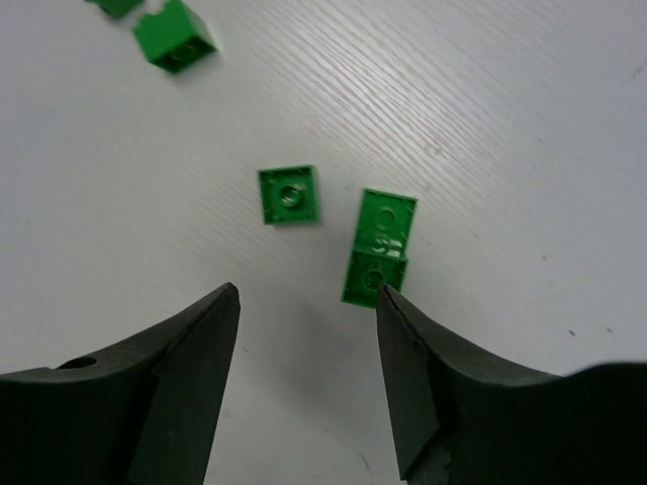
Is the claw currently positioned right of the green brick seen at (288, 189)?
A: No
B: Yes
=> B
If the lime green lego seen at (174, 37) were picked up and set down at the green brick seen at (288, 189), which way would it have moved across the image: left or right?
A: left
B: right
=> B
Determine whether the green brick seen at (288, 189) is down or up from the lime green lego seen at (174, 37) in the image.
A: up
B: down
=> B
